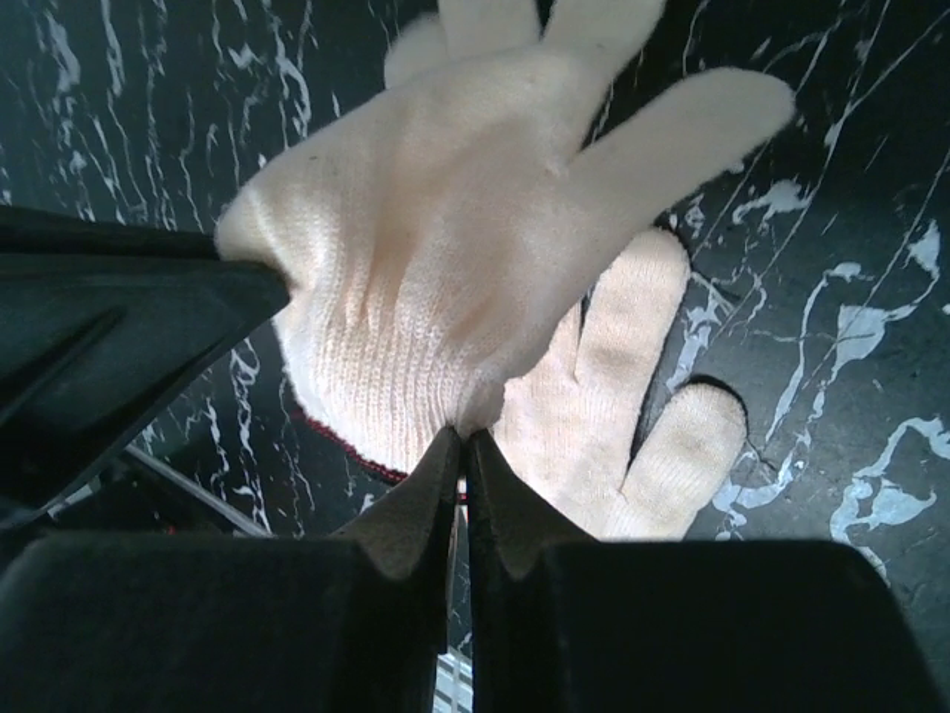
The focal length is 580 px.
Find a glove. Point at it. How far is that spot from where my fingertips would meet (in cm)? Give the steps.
Where the fingertips would meet: pixel (466, 439), depth ≈ 14.9 cm
Glove: pixel (437, 226), depth ≈ 13.0 cm
Forward = object depth - fingertip depth = 13.0 - 14.9 = -1.9 cm
Right of the fingertips ≈ -0.6 cm
Down from the fingertips ≈ -5.0 cm
Total distance = sqrt(forward^2 + right^2 + down^2) = sqrt((-1.9)^2 + (-0.6)^2 + (-5.0)^2) = 5.4 cm
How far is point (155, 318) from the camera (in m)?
0.13
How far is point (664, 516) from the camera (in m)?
0.23
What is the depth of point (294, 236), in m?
0.13
